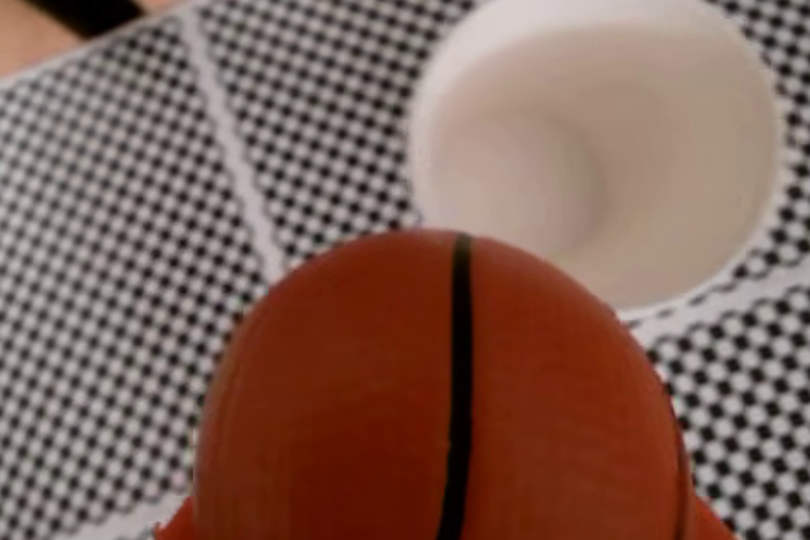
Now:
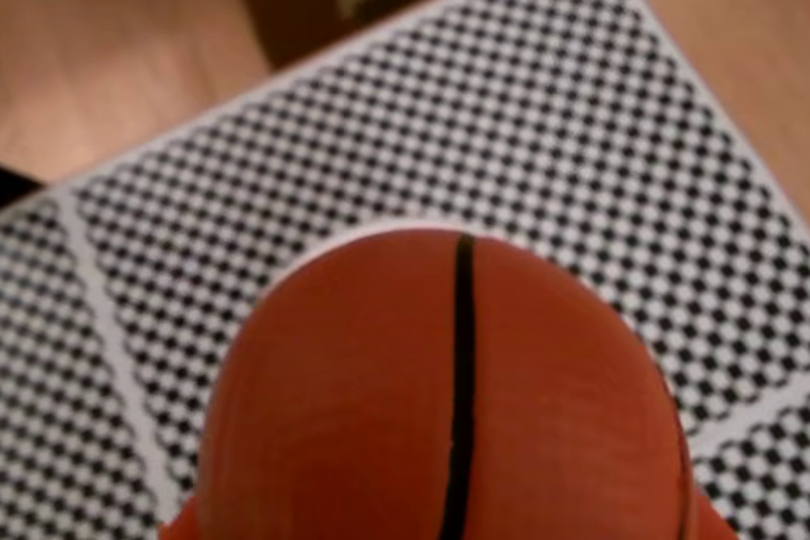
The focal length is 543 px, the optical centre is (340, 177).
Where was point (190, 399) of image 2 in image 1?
[305, 206]
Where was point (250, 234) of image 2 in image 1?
[366, 58]
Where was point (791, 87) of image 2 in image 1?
out of view
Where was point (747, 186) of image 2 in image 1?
out of view
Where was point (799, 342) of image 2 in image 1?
out of view
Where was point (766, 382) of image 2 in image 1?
out of view
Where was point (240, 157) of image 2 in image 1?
out of view
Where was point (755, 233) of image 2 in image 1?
out of view
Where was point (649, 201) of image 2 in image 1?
[776, 43]
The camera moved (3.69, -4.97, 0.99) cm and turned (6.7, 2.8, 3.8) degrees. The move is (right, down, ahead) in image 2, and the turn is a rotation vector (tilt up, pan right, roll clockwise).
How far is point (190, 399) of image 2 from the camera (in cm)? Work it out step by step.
Match in image 1: (305, 206)
Lens distortion: small
With the camera's turn undone = (305, 206) rotated by (-6.7, -2.8, -3.8) degrees = (282, 274)
Shift in y = 274 − 399 = -125 px
Pixels from centre = 274 − 177 = 97 px
Depth = (focal length × move down − pixels from centre × move ahead) ÷ shift = (543 × (-4.97) − 97 × 0.99) ÷ (-125) = (-2698.71 − 96.03) ÷ (-125) = -2794.74 ÷ (-125) = 22.4 cm
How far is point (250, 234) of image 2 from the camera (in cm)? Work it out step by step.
Match in image 1: (366, 58)
Lens distortion: small
With the camera's turn undone = (366, 58) rotated by (-6.7, -2.8, -3.8) degrees = (333, 123)
Shift in y = 123 − 234 = -111 px
Pixels from centre = 123 − 177 = -54 px
Depth = (focal length × move down − pixels from centre × move ahead) ÷ shift = (543 × (-4.97) − (-54) × 0.99) ÷ (-111) = (-2698.71 − (-53.46)) ÷ (-111) = -2645.25 ÷ (-111) = 23.8 cm
